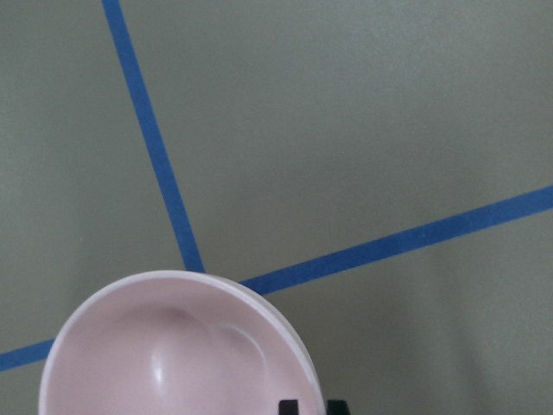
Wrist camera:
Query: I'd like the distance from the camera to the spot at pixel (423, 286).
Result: 0.193 m.
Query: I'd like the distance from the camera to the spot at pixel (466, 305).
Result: 0.189 m.
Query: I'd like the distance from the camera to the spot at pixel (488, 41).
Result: 0.189 m.
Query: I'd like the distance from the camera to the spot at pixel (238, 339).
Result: 0.194 m.
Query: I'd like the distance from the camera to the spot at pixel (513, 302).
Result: 0.185 m.
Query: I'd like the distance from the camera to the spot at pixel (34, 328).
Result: 0.237 m.
